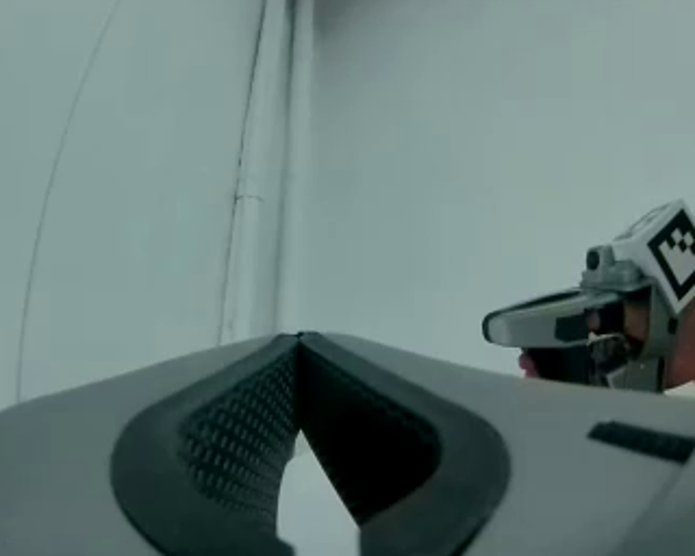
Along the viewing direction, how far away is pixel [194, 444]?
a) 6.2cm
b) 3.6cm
a
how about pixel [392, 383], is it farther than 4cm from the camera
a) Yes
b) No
a
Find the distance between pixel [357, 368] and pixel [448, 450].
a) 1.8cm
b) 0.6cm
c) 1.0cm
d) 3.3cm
d
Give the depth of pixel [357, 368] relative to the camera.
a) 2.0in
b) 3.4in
b
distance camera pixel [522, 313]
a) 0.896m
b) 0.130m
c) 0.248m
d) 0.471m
c
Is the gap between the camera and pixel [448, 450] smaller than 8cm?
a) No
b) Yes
b
